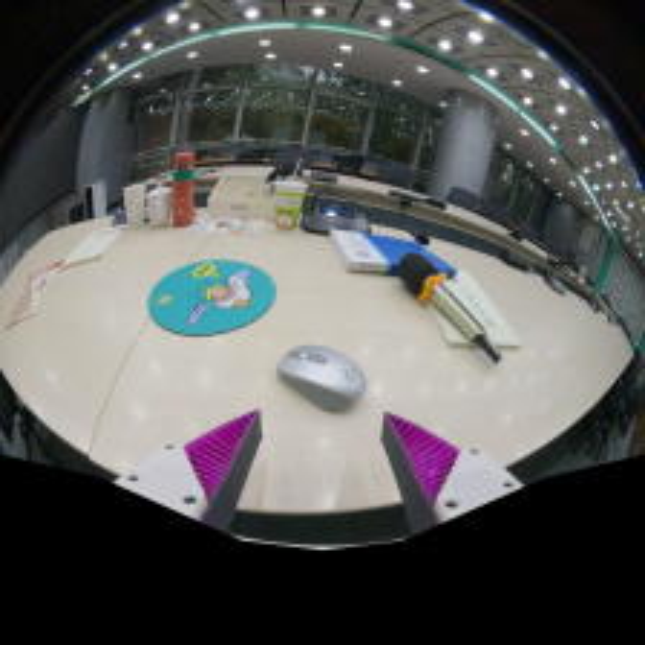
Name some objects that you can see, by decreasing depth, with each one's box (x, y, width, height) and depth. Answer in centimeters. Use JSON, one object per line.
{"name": "black office chair", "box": [305, 150, 32, 20], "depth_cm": 391.2}
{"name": "black office chair", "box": [216, 144, 29, 17], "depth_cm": 340.2}
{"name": "black office chair", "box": [475, 199, 35, 28], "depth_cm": 315.7}
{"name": "black office chair", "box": [446, 187, 32, 23], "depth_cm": 290.6}
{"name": "black office chair", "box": [377, 164, 35, 26], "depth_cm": 285.6}
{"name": "black office chair", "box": [337, 155, 26, 21], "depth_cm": 257.3}
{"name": "beige box", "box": [207, 176, 67, 43], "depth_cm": 69.5}
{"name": "paper sheet", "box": [207, 219, 58, 17], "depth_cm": 63.4}
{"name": "cream paper notebook", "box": [429, 271, 92, 77], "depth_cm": 55.7}
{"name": "white cup", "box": [147, 187, 26, 40], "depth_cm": 54.2}
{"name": "white cup", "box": [124, 184, 20, 43], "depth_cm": 51.5}
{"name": "red bottle", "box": [173, 153, 23, 74], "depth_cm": 50.0}
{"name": "black microphone", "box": [397, 253, 104, 110], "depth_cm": 44.4}
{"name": "round teal mouse pad", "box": [150, 259, 126, 78], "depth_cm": 36.8}
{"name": "silver computer mouse", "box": [276, 346, 90, 66], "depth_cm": 25.4}

